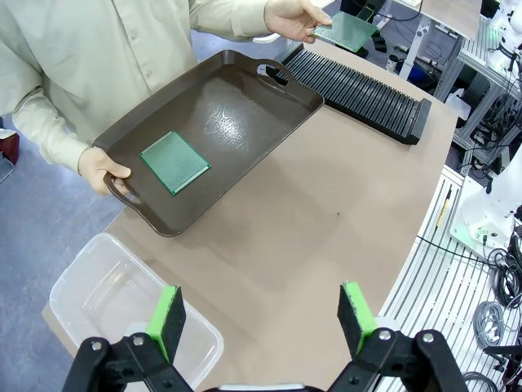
Is a finger opening of 3.3 centimeters too small for the dotted green board at (176, 163)?
(A) Yes
(B) No
A
Would moving the dotted green board at (176, 163) left or right bring it to the horizontal centre of the image?
(A) left
(B) right
B
From the dotted green board at (176, 163) to the tray at (229, 109): what is the 3D move in camera-relative left/right, up/down and forward/back?
(A) right by 9.0 centimeters, then up by 11.6 centimeters, then forward by 5.7 centimeters
(B) right by 9.0 centimeters, then down by 11.6 centimeters, then forward by 5.7 centimeters
(C) left by 9.0 centimeters, then up by 11.6 centimeters, then forward by 5.7 centimeters
(D) left by 9.0 centimeters, then down by 11.6 centimeters, then forward by 5.7 centimeters
A
